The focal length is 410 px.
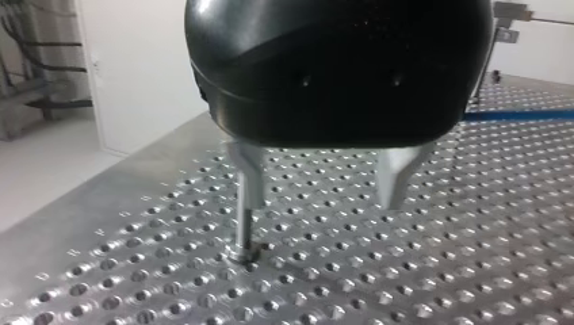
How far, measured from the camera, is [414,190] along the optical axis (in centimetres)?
30.8

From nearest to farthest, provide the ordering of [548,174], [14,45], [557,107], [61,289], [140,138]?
[61,289] → [548,174] → [557,107] → [140,138] → [14,45]

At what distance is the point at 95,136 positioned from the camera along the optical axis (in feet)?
6.066

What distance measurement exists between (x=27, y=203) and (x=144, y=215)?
1.385 metres

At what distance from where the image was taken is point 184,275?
217 millimetres

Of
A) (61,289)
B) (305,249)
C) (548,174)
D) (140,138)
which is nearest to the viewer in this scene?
(61,289)

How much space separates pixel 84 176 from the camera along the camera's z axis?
1.560 m

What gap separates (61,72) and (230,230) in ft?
6.314

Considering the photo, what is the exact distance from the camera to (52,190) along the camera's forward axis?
146.7cm

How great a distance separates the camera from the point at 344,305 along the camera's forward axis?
20.8 centimetres

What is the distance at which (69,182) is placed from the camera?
1.518m

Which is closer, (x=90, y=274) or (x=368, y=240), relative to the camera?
(x=90, y=274)

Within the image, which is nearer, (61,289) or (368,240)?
(61,289)

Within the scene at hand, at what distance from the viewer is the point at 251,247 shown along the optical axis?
232 millimetres

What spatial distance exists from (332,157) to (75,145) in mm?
1711

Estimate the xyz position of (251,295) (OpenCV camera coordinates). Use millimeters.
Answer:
(-20, 63, 209)

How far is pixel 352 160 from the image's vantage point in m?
0.342

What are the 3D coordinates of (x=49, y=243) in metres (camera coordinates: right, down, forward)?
(-0.135, 0.040, 0.231)

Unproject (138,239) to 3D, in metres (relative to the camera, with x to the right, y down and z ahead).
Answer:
(-0.088, 0.039, 0.239)

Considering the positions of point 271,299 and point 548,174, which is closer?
point 271,299

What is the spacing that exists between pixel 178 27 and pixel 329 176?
117.8 cm

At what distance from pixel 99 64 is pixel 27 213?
0.574 meters

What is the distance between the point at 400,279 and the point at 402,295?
0.012 meters
